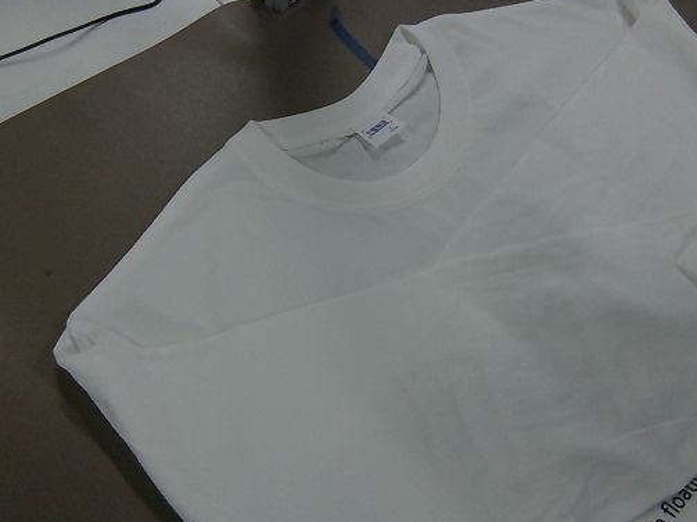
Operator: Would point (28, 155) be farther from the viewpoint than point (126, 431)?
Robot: Yep
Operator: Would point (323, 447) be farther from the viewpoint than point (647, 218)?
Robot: Nope
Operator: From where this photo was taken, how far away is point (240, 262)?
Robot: 40.2 cm
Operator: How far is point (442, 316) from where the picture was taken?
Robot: 40.2 cm
